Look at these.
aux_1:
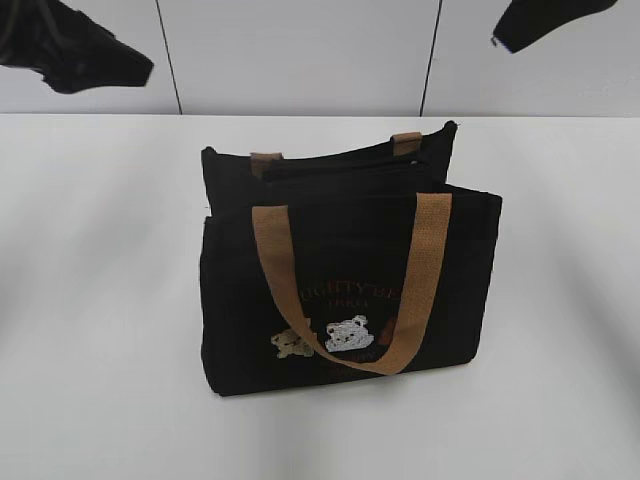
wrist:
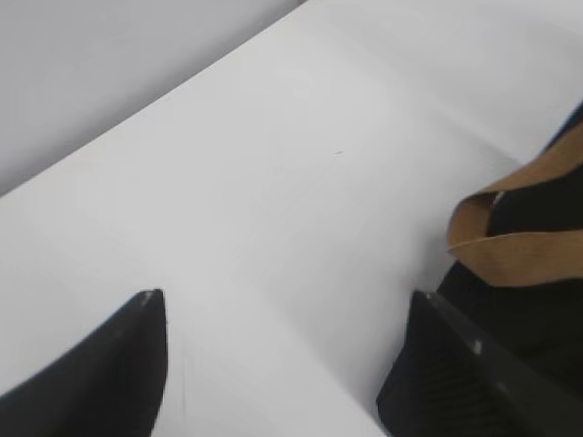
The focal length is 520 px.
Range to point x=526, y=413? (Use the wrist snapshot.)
7.4 cm
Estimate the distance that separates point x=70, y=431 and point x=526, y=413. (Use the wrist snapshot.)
6.2 cm
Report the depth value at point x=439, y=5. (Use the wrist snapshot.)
54.9 cm
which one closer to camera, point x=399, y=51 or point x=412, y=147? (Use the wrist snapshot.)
point x=412, y=147
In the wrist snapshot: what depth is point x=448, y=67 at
49.2 cm
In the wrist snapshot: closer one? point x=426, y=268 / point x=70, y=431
point x=70, y=431
